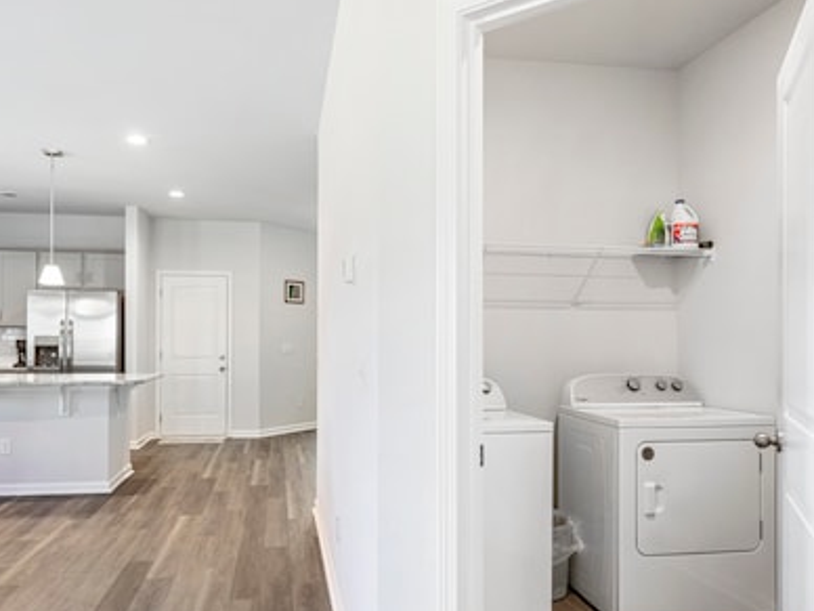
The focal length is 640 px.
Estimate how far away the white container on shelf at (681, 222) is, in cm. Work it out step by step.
Edges: (682, 198), (681, 247)
Real size ≈ 24.2 cm
Apparent size = √((682 - 681)² + (247 - 198)²) = 49 px
Distance = focal length × real size / apparent size = 640 × 24.2 / 49 = 316.1 cm
